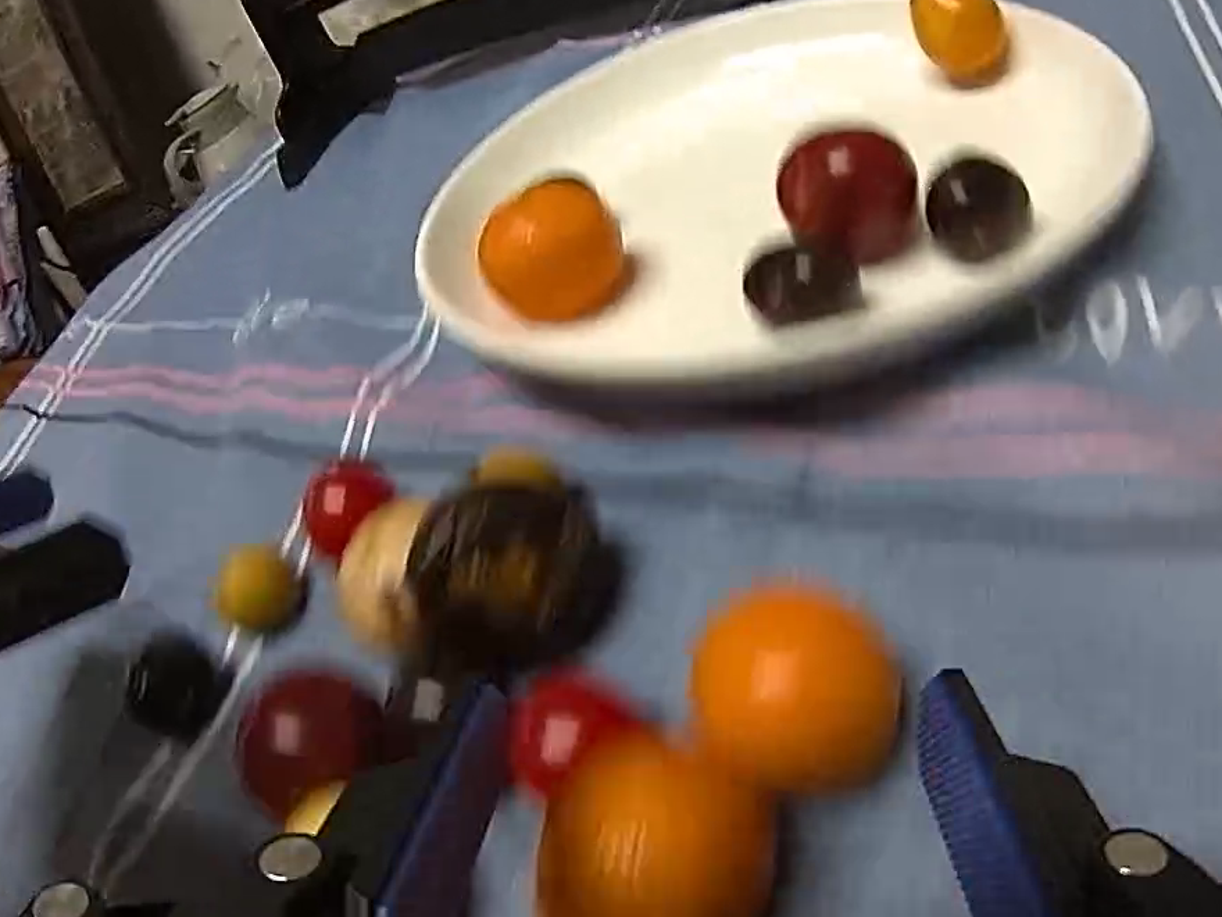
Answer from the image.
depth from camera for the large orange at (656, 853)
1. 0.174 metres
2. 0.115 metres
2.
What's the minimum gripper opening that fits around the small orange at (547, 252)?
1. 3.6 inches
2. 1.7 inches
2.
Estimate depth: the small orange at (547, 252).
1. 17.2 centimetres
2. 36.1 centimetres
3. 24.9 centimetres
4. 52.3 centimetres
3.
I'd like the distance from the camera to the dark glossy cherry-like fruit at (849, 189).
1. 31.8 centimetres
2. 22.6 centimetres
2.
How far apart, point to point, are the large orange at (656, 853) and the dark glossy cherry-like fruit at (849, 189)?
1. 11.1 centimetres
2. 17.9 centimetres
2.
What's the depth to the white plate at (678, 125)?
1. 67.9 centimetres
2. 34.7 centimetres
2.
